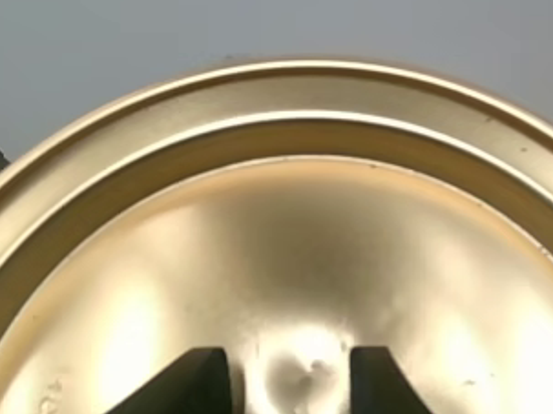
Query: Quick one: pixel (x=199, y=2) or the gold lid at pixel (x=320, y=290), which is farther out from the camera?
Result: pixel (x=199, y=2)
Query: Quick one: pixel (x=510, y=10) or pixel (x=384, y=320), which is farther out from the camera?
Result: pixel (x=510, y=10)
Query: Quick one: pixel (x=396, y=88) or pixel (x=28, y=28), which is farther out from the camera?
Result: pixel (x=28, y=28)
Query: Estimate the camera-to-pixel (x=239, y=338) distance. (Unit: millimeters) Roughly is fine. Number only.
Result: 148
